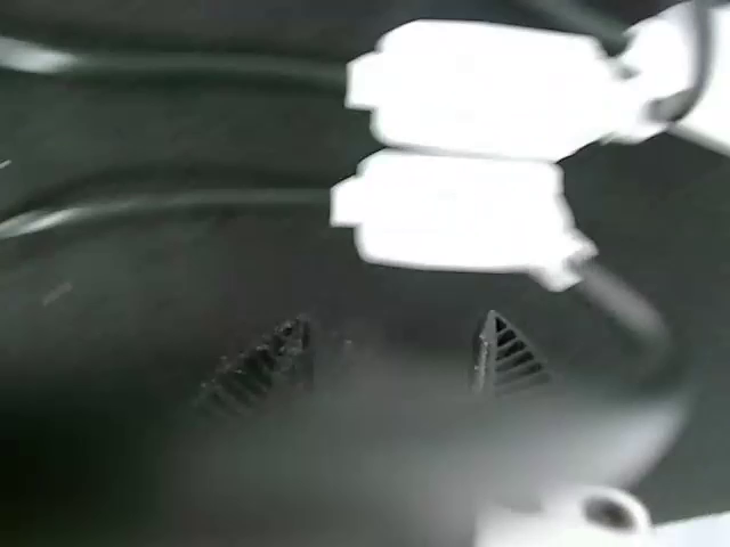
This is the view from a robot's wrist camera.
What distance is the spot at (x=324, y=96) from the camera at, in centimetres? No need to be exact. 15 cm
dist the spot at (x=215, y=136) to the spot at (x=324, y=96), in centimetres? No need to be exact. 3 cm
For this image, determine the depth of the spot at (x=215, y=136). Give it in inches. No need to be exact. 6 in
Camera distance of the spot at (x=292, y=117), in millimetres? 155 mm
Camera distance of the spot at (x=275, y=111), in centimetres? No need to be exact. 15 cm
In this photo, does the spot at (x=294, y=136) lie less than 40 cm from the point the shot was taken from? Yep
